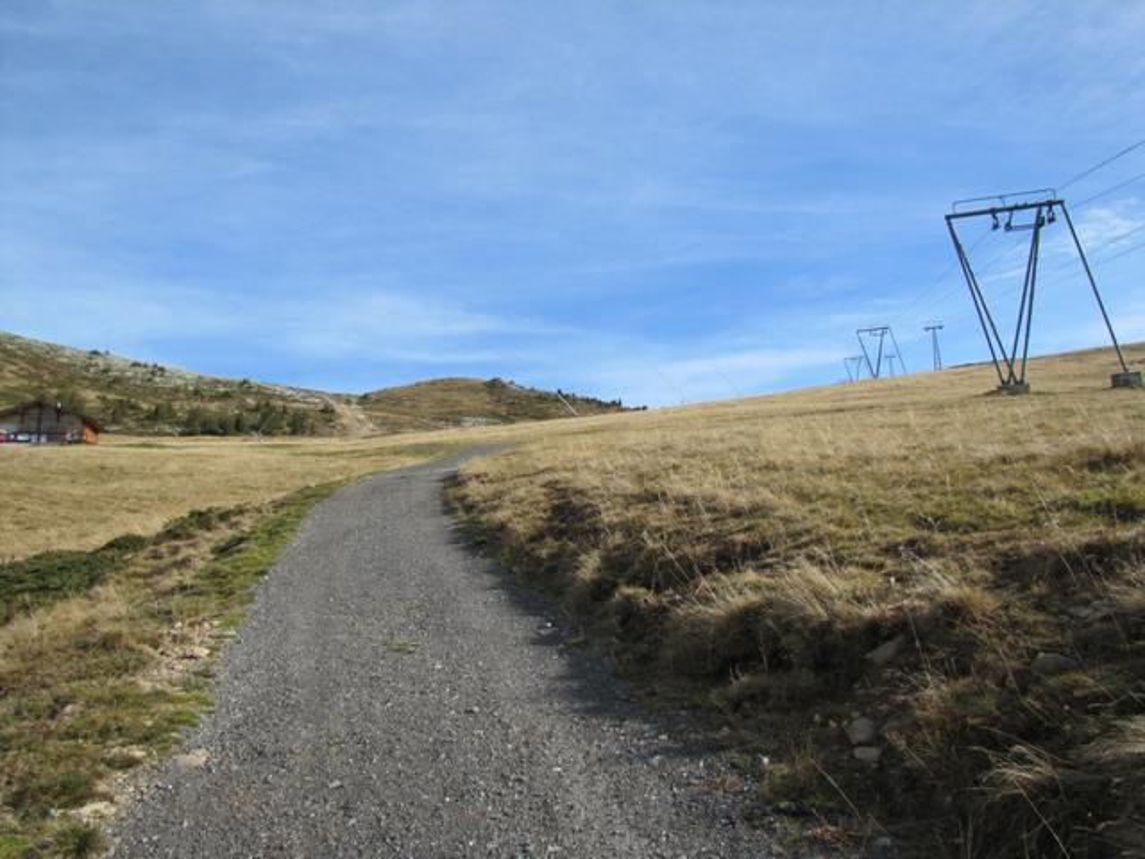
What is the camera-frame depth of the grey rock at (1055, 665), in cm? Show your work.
Edge pixels: (1031, 663), (1075, 663)
Real span across the view ~ 30.6 cm
Apparent span = 1075 - 1031 = 44 px
Focal length ~ 800 px
Depth = focal length * real span / apparent span = 800 * 30.6 / 44 = 556.4 cm
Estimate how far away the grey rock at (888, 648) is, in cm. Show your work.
Edge pixels: (866, 660), (905, 638)
Real span across the view ~ 37.3 cm
Apparent span = sqrt((905 - 866)**2 + (660 - 638)**2) = 45 px
Depth = focal length * real span / apparent span = 800 * 37.3 / 45 = 663.1 cm
